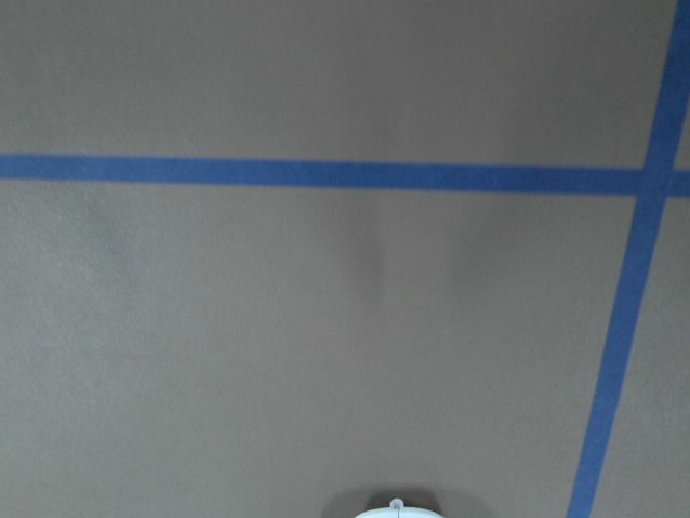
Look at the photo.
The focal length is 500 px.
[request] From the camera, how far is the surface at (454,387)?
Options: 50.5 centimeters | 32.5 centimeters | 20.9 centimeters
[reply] 20.9 centimeters
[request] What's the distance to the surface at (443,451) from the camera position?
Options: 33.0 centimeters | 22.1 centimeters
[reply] 22.1 centimeters
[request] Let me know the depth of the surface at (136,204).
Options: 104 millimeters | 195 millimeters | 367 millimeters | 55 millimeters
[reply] 195 millimeters
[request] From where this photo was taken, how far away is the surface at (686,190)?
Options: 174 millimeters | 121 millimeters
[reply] 174 millimeters
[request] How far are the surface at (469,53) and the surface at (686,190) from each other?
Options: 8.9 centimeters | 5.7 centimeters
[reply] 8.9 centimeters
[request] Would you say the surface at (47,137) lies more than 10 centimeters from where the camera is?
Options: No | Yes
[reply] Yes
